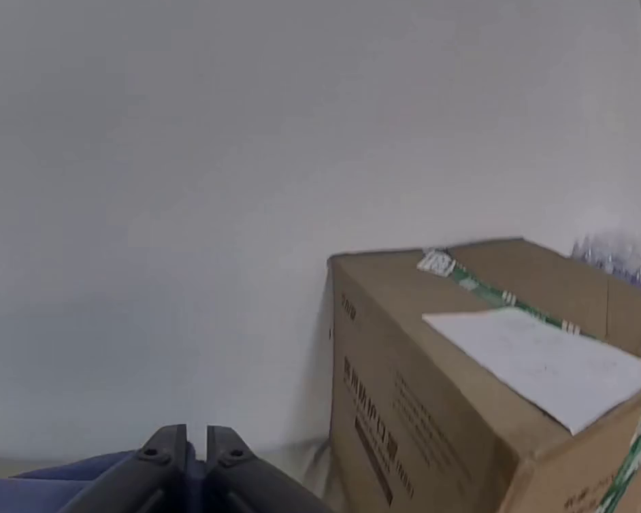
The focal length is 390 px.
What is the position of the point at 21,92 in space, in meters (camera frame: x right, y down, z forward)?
(-0.581, -0.356, 0.577)

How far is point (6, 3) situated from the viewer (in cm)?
51.1

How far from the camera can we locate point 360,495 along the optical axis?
70.7cm

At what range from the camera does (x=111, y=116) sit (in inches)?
25.72

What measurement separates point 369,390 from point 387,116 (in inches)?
21.74

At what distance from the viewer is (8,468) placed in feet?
2.277

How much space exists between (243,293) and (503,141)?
737 mm

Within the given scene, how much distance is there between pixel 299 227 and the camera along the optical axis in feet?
2.689

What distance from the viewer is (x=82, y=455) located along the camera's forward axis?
0.802m

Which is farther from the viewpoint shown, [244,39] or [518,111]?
[518,111]

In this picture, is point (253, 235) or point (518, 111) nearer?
point (253, 235)

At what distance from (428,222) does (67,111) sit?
0.823m

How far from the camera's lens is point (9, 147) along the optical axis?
0.596 metres

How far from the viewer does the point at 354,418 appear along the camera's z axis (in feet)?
2.527

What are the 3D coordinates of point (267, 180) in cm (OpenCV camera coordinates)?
(-10.4, -15.4, 77.6)

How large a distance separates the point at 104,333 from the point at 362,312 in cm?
55.6

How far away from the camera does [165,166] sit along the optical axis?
27.92 inches

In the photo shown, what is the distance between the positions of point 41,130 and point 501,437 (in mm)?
887

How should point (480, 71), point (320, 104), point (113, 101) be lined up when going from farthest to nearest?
point (480, 71), point (320, 104), point (113, 101)

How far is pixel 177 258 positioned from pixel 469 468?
0.648m

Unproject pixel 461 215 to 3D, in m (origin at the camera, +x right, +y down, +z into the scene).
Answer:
(0.345, -0.098, 0.921)

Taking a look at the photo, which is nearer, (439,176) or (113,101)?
(113,101)

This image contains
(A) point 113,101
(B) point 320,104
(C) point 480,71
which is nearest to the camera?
(A) point 113,101
